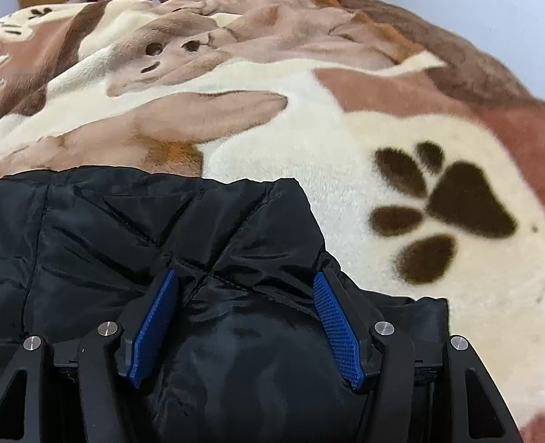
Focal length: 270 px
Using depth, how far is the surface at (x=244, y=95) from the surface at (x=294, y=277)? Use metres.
Roughly 0.209 m in a straight line.
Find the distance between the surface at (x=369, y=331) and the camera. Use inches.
Roughly 3.0 in from the viewpoint.
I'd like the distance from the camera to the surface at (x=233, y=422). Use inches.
About 3.1 in.
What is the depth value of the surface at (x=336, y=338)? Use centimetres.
It's roughly 8.7 cm from the lens.
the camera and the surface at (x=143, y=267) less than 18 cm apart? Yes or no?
yes
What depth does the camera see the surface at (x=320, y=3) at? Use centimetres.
Approximately 53.7 cm.
